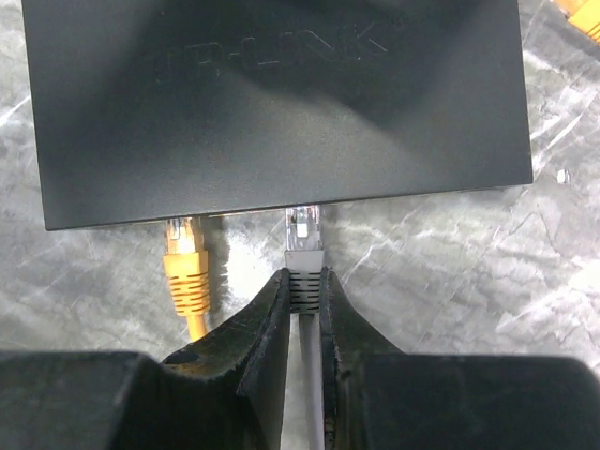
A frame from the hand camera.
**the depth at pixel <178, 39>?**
about 0.134 m

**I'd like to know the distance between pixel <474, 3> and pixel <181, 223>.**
about 0.118 m

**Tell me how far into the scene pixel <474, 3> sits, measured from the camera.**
about 0.125 m

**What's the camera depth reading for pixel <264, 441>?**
about 0.085 m

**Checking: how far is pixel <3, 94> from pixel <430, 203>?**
about 0.173 m

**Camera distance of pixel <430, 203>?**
about 0.152 m

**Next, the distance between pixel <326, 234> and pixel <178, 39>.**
about 0.082 m

